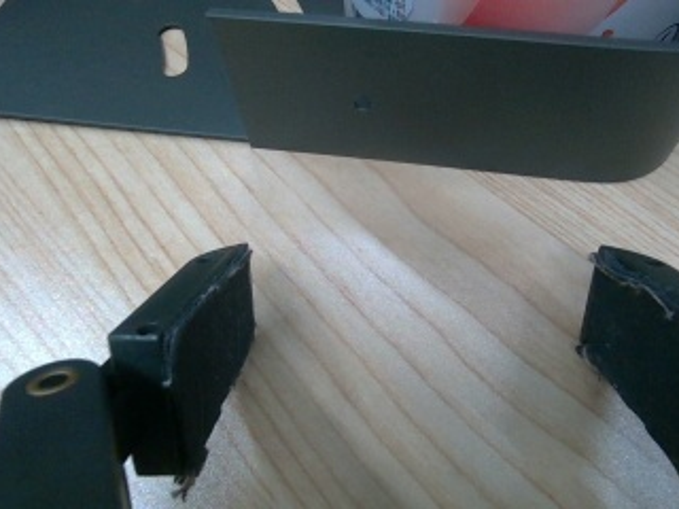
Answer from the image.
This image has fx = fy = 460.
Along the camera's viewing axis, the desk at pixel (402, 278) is 11 cm out.
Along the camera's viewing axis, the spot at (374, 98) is 11 cm out.
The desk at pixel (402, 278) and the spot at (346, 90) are 5 cm apart.
